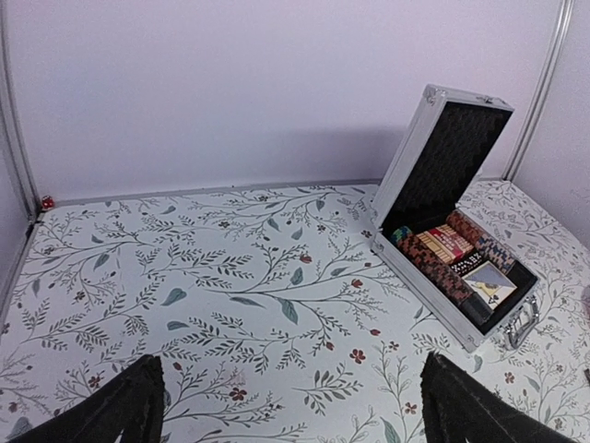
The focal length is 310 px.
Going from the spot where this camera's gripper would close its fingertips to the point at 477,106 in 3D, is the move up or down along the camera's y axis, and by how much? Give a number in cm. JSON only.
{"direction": "up", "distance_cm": 18.7}

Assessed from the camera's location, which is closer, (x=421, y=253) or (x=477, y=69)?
(x=421, y=253)

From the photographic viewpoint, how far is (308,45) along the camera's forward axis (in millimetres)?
441

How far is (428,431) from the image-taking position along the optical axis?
0.264 feet

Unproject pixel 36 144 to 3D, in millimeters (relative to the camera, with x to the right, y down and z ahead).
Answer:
(-413, -117, 383)

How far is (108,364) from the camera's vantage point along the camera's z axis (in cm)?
24.7

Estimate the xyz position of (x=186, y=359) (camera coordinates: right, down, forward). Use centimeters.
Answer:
(-10.2, 13.8, 27.2)

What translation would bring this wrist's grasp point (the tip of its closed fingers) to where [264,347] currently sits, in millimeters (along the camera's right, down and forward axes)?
(-28, 79, 203)

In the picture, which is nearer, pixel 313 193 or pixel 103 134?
pixel 103 134

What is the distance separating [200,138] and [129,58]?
173 millimetres

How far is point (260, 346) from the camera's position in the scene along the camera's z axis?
0.298 metres

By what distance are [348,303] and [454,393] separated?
0.966 feet

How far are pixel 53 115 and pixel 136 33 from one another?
0.181 m

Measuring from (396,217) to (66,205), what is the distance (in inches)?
21.10

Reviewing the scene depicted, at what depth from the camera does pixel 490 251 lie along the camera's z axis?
421 mm

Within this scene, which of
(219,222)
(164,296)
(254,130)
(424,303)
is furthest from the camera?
(254,130)

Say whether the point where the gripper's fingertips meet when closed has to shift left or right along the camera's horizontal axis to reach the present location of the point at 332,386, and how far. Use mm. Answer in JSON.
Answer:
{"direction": "right", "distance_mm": 38}

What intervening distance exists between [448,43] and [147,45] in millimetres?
539

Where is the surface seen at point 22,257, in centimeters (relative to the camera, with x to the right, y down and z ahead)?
(-37.3, 5.5, 32.3)

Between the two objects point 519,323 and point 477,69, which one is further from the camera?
point 477,69

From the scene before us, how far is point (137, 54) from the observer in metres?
0.371

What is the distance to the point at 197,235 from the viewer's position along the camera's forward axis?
0.417 m

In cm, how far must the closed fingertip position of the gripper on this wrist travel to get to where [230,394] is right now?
19.9

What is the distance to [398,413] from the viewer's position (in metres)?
0.249

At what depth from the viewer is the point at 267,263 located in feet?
1.296

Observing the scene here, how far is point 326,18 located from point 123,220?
43.6 centimetres

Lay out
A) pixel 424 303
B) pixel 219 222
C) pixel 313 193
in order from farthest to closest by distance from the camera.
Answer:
pixel 313 193
pixel 219 222
pixel 424 303
